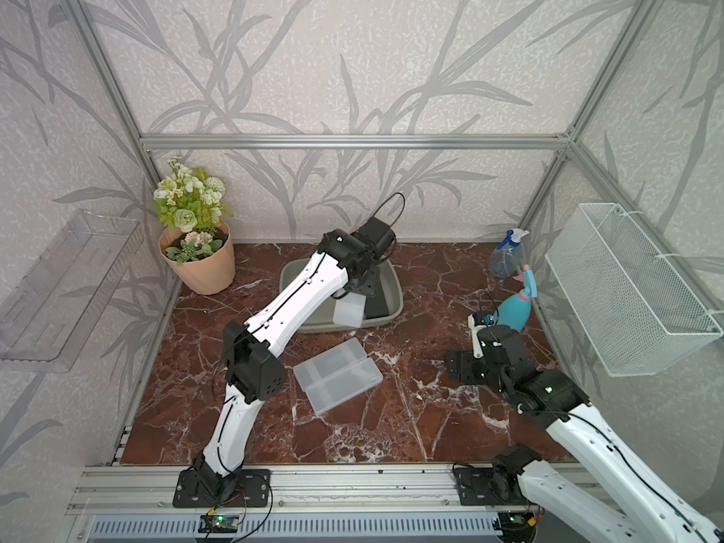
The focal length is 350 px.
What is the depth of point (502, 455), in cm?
68.2
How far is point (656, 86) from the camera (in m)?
0.733
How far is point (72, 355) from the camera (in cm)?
60.5
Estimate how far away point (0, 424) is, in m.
0.589
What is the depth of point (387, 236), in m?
0.664
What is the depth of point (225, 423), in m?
0.599
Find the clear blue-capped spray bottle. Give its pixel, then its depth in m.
(503, 262), 1.164 m
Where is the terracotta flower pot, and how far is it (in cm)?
(214, 271), 95.9 cm
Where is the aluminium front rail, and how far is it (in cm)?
(297, 492), 75.7 cm
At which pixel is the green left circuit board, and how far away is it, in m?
(208, 523), 0.719 m
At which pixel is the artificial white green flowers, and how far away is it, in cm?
(189, 204), 92.4 cm
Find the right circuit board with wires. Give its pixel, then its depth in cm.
(517, 527), 73.1 cm
